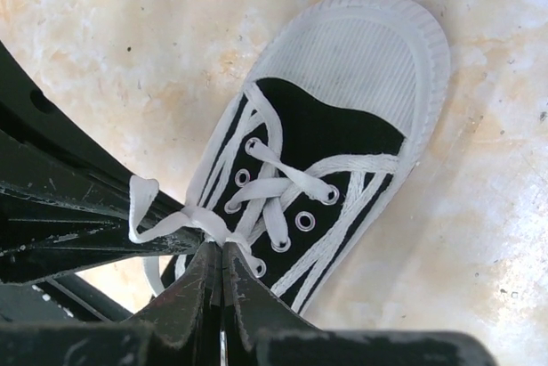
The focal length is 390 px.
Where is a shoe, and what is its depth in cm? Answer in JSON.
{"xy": [324, 129], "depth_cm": 16.6}
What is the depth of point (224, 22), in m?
0.23
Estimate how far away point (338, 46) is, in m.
0.16
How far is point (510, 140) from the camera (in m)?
0.17
